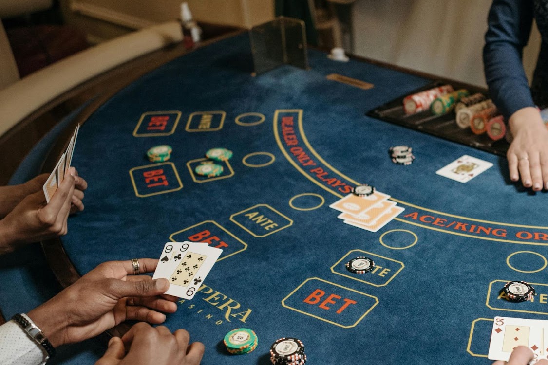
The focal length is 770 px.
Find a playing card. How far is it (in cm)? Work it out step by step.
Location: (191, 270)
Opposite edges: (172, 295), (210, 246)
Size in pixels = √((210 - 172)² + (295 - 246)²) = 62 px
True size ≈ 8.1 cm
Depth = focal length × true size / size in pixels = 770 × 8.1 / 62 = 100.6 cm
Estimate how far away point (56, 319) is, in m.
0.910
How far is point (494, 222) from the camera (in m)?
1.135
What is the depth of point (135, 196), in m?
1.211
